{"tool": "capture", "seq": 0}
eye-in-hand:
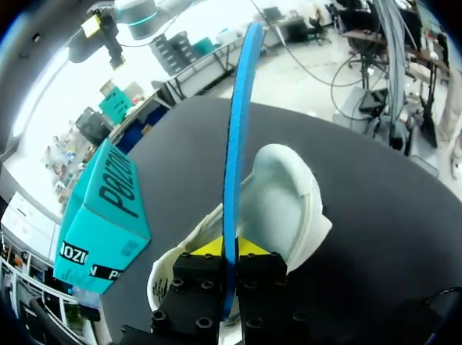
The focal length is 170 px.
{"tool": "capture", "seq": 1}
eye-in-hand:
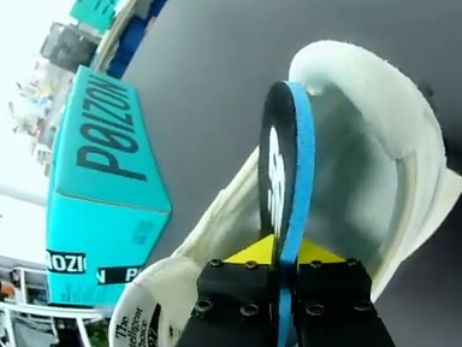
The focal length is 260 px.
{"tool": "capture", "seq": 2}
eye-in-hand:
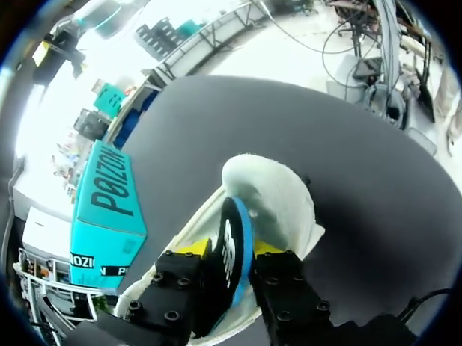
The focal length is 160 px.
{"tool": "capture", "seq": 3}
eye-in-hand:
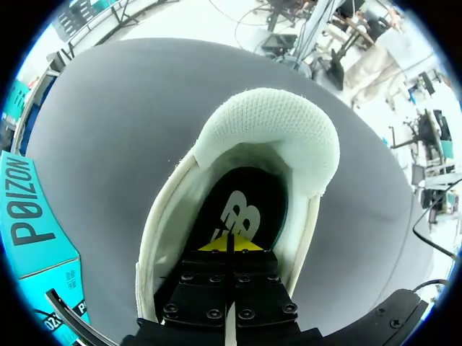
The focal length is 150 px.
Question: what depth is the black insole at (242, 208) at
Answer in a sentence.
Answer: That's 4.3 inches.

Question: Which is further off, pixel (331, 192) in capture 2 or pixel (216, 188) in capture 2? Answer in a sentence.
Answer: It would be pixel (216, 188) in capture 2.

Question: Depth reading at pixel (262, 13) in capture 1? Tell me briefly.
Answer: About 11.0 inches.

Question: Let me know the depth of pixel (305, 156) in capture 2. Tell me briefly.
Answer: Maybe 7.0 inches.

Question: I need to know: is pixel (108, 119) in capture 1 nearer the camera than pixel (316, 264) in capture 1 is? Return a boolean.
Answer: false

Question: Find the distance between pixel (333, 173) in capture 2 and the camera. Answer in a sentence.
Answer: I'd estimate 6.0 inches.

